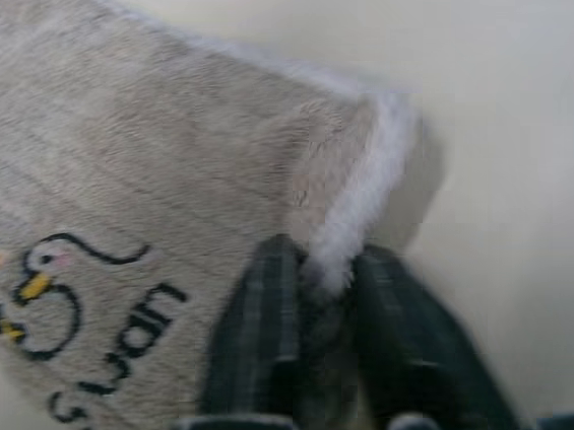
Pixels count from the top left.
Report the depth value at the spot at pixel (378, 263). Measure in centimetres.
8.1 centimetres or so.
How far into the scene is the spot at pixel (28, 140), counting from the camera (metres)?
0.120 metres from the camera.
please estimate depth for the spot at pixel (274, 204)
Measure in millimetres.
Roughly 99 millimetres.
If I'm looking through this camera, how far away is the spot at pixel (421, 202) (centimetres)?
Its depth is about 10.1 centimetres.
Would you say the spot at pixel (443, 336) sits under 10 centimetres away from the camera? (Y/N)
Y
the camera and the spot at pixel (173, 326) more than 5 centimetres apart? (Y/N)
Y
